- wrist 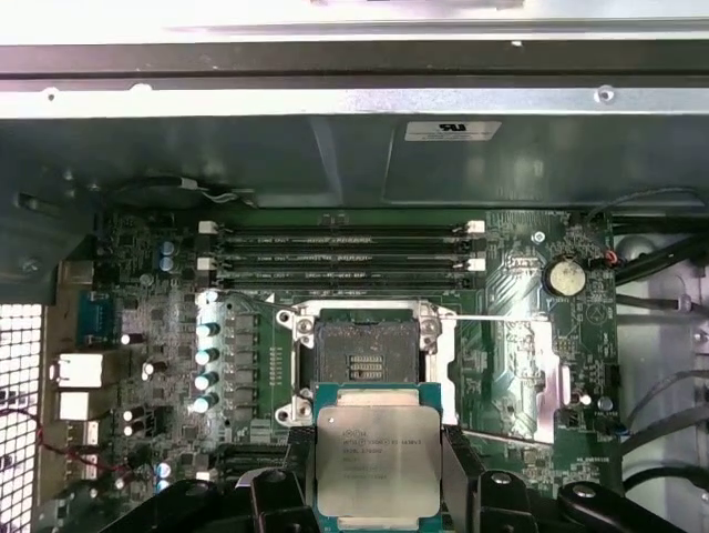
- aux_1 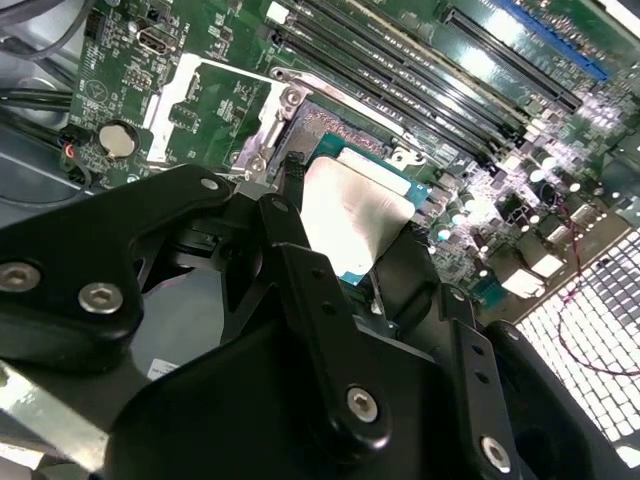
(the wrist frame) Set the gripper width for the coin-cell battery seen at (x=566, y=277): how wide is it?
About 2.4 cm, judging by the image.

